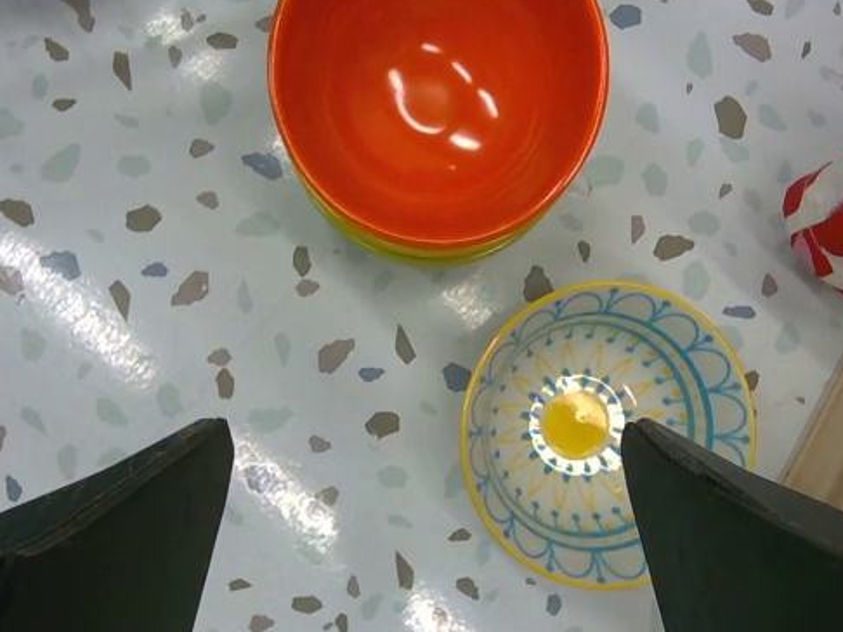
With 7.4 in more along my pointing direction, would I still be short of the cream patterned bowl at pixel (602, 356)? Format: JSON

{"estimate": false}

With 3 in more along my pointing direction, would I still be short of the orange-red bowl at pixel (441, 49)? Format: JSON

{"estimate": true}

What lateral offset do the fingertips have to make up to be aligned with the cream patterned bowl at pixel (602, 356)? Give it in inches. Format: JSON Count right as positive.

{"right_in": 3.2}

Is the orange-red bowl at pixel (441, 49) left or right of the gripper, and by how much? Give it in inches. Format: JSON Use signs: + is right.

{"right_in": 0.2}

